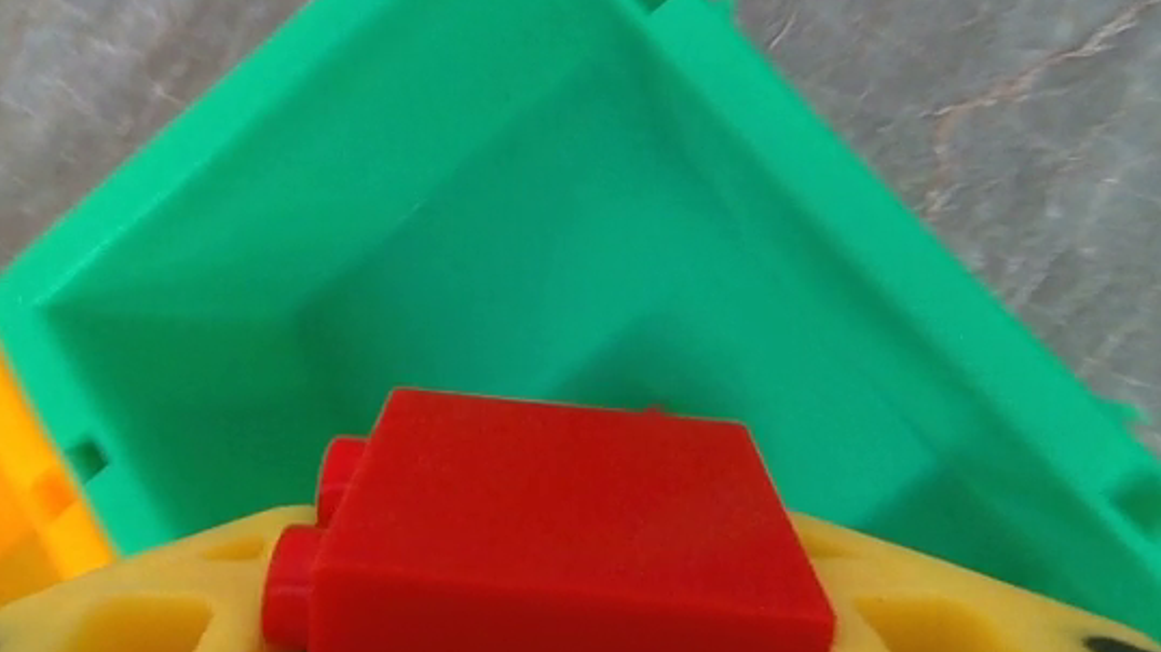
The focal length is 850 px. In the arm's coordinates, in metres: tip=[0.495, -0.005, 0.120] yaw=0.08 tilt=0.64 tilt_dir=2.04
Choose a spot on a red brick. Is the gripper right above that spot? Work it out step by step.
Red brick: pixel (544, 581)
Where the gripper would land: (534, 545)
Error right in the image ≈ 0.010 m
Error up in the image ≈ 0.005 m (measured parallel to the ground, though from here the point appears below the landing spot)
Image right, in the arm's axes = (cos(yaw), sin(yaw)) = (cos(0.08), sin(0.08)) = (0.997, 0.080)
Image up, in the arm's axes = (-sin(yaw), cos(yaw)) = (-0.080, 0.997)
Move = error right · image right + error up · image up = 0.010 · (0.997, 0.080) + 0.005 · (-0.080, 0.997) = (0.010, 0.006) m
New position = tip + move = (0.495, -0.005) + (0.010, 0.006) = (0.505, 0.001) m
Length of the move = √(0.010² + 0.006²) = 0.012 m
Lined up (within 0.02 m)? 0.012 < 0.02, so yes
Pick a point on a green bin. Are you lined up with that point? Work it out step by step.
Green bin: pixel (847, 236)
Where the gripper would land: (534, 545)
Error right in the image ≈ 0.036 m
Error up in the image ≈ 0.035 m
Image right, in the arm's axes = (cos(yaw), sin(yaw)) = (cos(0.08), sin(0.08)) = (0.997, 0.080)
Image up, in the arm's axes = (-sin(yaw), cos(yaw)) = (-0.080, 0.997)
Move = error right · image right + error up · image up = 0.036 · (0.997, 0.080) + 0.035 · (-0.080, 0.997) = (0.033, 0.038) m
New position = tip + move = (0.495, -0.005) + (0.033, 0.038) = (0.528, 0.033) m
Length of the move = √(0.033² + 0.038²) = 0.050 m
Lined up (within 0.02 m)? 0.050 ≥ 0.02, so no
